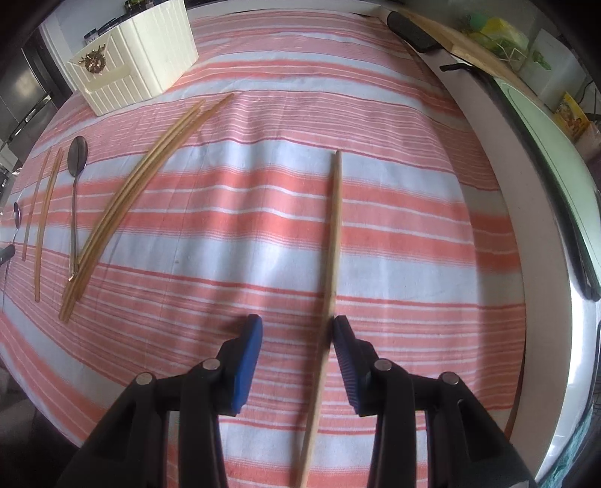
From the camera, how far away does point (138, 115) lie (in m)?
0.183

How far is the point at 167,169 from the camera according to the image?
0.513 feet

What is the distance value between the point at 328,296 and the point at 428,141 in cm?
16.6

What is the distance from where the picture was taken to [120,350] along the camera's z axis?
11.4 cm

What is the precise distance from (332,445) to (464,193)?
8.14 inches

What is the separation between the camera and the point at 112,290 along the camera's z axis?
12.7 cm

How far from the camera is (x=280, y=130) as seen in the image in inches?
6.38

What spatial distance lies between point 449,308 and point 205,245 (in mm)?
160

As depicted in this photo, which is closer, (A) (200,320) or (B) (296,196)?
(A) (200,320)

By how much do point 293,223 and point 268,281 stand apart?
0.128ft

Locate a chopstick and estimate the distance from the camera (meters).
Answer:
(332, 240), 0.137 meters

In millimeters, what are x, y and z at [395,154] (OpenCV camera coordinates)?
(79, -84, 158)

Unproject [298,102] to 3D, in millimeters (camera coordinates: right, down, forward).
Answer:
(1, -143, 176)

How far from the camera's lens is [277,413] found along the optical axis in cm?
10.7

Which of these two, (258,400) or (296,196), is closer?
(258,400)

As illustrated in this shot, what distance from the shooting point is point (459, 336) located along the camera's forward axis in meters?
0.115

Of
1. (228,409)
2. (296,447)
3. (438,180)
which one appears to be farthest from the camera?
(438,180)

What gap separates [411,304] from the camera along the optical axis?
0.125m
